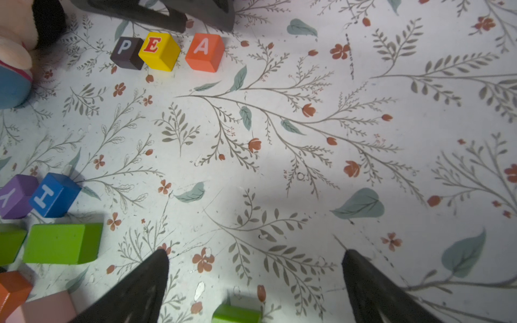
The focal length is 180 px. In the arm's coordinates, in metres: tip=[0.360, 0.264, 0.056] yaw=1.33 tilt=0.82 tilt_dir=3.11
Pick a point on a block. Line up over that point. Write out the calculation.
Block: pixel (205, 52)
Spot straight below the gripper: (268, 252)
Error right in the picture ≈ -0.056 m
Error up in the picture ≈ 0.165 m
Picture right, in the arm's axes = (cos(yaw), sin(yaw)) = (cos(1.33), sin(1.33)) = (0.238, 0.971)
Picture up, in the arm's axes = (-sin(yaw), cos(yaw)) = (-0.971, 0.238)
Move = error right · picture right + error up · picture up = -0.056 · (0.238, 0.971) + 0.165 · (-0.971, 0.238) = (-0.174, -0.015) m
New position = tip + move = (0.360, 0.264) + (-0.174, -0.015) = (0.186, 0.249) m
Length of the move = √((-0.174)² + (-0.015)²) = 0.175 m
Lined up before the move (within 0.02 m)? 0.175 ≥ 0.02, so no
